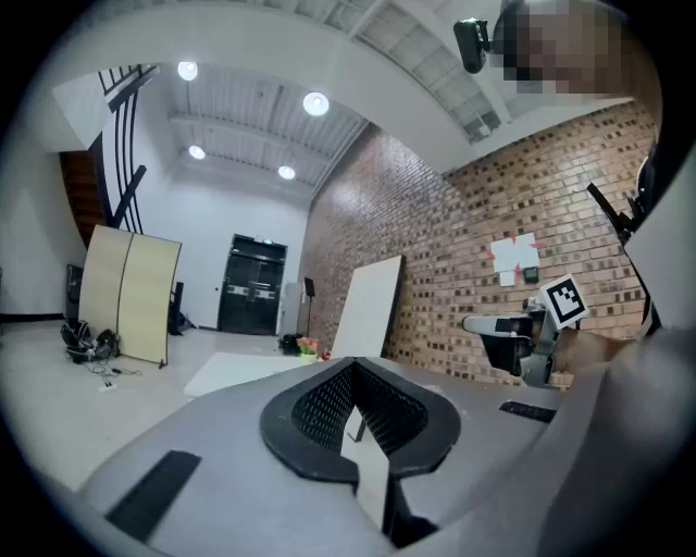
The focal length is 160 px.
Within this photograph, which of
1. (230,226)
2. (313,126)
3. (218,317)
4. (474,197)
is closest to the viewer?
(474,197)

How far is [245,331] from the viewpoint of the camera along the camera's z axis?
15.668 feet

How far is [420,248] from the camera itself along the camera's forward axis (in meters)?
1.516

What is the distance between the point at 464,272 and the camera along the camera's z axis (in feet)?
3.631

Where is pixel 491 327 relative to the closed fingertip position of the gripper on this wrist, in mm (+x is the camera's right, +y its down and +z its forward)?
(222, 31, 108)

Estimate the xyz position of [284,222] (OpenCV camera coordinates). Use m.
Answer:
(-2.596, -2.101, 5.883)

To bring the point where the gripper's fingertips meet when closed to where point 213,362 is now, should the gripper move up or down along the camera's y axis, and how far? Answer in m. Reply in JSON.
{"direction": "down", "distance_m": 0.467}

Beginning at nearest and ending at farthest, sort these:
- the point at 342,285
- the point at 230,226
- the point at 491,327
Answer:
the point at 491,327 < the point at 342,285 < the point at 230,226

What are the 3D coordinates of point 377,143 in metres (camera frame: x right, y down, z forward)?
(0.488, -2.534, 2.580)

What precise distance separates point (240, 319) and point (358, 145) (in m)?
6.162

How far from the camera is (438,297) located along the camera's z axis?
4.152 ft

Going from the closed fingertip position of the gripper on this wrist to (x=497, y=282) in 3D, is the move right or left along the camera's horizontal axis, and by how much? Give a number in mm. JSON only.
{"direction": "right", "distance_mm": 963}

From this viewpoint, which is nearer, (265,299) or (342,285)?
(342,285)

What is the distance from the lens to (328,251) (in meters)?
3.568

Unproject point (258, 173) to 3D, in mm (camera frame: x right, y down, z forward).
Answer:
(-3592, -3978, 5193)

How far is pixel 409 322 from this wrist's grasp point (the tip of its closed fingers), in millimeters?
1512

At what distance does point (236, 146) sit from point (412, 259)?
6.725 meters

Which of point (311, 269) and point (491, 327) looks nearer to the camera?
point (491, 327)

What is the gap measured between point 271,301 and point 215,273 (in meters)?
2.091

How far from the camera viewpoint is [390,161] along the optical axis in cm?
214.1

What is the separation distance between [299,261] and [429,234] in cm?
537.0

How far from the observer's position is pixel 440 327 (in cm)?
119.4

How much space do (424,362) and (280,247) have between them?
5.868m

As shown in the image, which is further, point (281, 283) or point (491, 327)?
point (281, 283)

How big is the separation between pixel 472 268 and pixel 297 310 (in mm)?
4728

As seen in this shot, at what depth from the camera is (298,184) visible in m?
6.050

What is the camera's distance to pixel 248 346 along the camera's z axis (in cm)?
355.6
